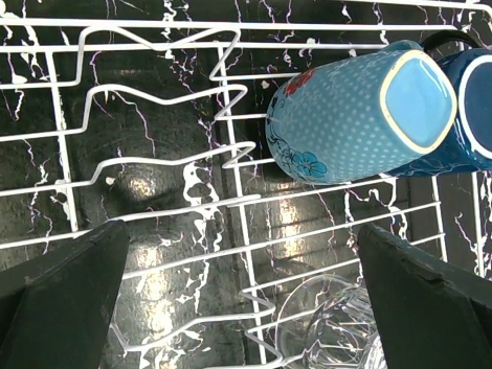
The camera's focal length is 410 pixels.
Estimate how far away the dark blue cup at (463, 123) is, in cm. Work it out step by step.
Actual size: about 8.3 cm
Edge pixels: (451, 172), (483, 48)
Size in the image = sqrt((483 - 451)^2 + (172 - 48)^2) = 128 px
Distance = focal length * actual size / size in the image = 410 * 8.3 / 128 = 26.6 cm
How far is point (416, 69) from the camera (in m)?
0.213
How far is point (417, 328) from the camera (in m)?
0.100
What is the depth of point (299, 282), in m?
0.331
